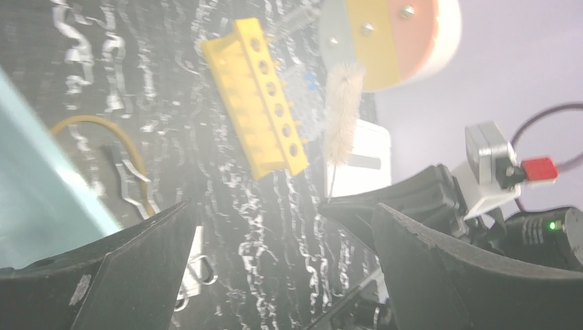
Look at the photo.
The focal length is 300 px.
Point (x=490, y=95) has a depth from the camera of 0.685 meters.
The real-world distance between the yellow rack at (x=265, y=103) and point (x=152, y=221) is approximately 0.330 meters.
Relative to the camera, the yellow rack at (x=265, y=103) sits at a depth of 0.419 meters.
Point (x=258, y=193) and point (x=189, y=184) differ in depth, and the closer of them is point (x=189, y=184).
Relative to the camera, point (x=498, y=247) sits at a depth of 0.278 meters.
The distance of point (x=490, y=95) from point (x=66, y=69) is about 0.807 meters.
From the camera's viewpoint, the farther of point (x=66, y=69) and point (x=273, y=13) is point (x=273, y=13).
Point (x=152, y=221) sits 0.110 meters from the camera.
